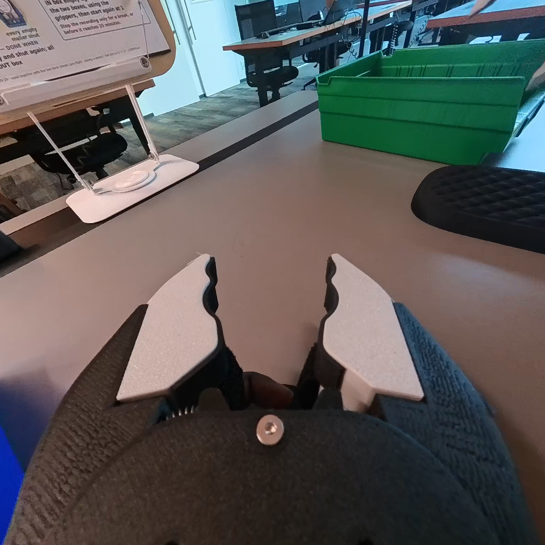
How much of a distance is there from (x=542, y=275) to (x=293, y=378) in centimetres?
23.1

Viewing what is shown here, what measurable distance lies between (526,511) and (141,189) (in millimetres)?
515

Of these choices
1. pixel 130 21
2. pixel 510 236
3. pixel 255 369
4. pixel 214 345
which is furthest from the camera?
pixel 130 21

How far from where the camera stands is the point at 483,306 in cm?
18.7

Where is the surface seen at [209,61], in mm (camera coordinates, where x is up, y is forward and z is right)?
(3814, 4138, -1138)

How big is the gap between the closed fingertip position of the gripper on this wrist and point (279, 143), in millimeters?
434

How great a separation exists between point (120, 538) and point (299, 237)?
0.858ft

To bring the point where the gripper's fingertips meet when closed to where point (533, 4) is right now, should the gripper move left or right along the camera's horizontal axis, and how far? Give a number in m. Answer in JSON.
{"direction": "right", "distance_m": 1.155}

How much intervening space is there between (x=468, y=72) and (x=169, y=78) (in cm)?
493.1

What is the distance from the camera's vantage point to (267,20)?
2.51m

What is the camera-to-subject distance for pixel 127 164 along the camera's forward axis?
2.64 m

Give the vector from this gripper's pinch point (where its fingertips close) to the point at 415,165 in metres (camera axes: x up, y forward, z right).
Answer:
(0.153, 0.205, 0.218)

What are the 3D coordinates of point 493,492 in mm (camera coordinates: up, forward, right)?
(-42, 44, 42)

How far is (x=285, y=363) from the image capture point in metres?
0.18

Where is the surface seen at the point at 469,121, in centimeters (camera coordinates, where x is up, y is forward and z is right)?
(19.0, 28.8, 24.9)

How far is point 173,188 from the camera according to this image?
0.41 m

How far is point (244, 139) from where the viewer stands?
0.53 meters

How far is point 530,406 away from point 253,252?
0.810 ft

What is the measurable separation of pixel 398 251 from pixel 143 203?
398 millimetres

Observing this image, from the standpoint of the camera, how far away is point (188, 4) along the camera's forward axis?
359.5cm

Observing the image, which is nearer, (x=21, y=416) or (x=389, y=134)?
(x=21, y=416)

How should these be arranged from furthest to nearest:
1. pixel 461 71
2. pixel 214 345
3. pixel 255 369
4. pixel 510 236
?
pixel 461 71, pixel 510 236, pixel 255 369, pixel 214 345

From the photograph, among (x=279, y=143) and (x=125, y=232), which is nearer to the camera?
(x=125, y=232)

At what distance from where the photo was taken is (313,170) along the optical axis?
38.6 centimetres

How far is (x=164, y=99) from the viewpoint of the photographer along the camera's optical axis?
3.92 m

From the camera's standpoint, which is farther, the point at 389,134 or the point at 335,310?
the point at 389,134

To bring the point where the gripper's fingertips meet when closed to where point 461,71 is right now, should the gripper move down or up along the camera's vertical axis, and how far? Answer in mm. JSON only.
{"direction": "up", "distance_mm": 343}
